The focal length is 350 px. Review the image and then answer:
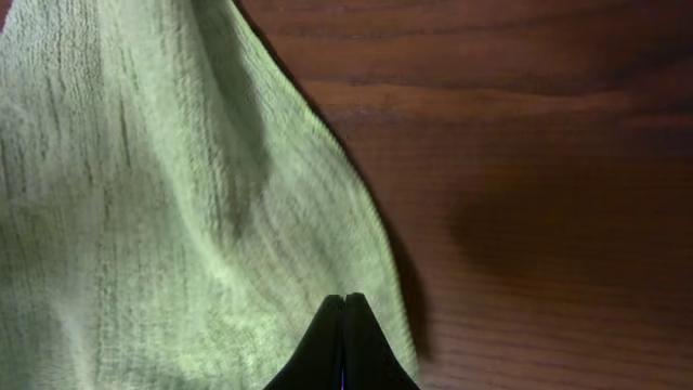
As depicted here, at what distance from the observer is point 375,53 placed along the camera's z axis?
0.599 ft

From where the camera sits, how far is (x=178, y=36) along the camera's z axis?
19.9 cm

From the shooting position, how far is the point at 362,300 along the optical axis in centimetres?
8.8

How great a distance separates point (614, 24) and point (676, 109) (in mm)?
46

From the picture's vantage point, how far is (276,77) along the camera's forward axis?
0.194 metres

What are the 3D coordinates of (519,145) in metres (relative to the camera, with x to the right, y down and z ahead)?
(0.080, -0.022, 0.158)

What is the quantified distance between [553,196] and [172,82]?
0.203 metres

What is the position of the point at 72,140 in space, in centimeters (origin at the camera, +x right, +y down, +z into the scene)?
(-17.3, -3.4, 22.1)

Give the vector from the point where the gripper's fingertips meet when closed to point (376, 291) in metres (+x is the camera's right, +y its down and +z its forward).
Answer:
(0.016, 0.011, 0.069)

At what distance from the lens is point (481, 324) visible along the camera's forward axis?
0.151 m

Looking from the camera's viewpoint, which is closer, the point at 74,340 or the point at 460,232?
the point at 460,232

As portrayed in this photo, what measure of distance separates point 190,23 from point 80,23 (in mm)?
95

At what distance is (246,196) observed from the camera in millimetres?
185

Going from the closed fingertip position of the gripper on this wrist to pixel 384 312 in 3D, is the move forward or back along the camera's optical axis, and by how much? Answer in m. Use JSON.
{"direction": "forward", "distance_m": 0.066}

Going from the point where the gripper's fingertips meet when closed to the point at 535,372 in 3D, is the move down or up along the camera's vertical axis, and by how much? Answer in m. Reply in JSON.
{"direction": "down", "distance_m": 0.039}

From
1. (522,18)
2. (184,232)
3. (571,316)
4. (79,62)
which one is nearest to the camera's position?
(571,316)

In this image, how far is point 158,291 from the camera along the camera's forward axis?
0.193 m

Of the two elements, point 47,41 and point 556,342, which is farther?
point 47,41

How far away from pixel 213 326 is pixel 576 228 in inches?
7.00

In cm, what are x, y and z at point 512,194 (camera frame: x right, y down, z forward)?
(7.5, 0.1, 15.6)

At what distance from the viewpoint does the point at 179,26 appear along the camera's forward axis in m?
0.200

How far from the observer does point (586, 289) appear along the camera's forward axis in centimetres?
14.3

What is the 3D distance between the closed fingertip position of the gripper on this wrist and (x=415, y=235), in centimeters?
7.8

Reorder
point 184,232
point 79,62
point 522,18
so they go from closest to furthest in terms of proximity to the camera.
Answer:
point 522,18 → point 184,232 → point 79,62

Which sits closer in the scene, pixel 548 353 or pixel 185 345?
pixel 548 353

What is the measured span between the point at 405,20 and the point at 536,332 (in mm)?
159

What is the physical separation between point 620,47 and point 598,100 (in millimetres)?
26
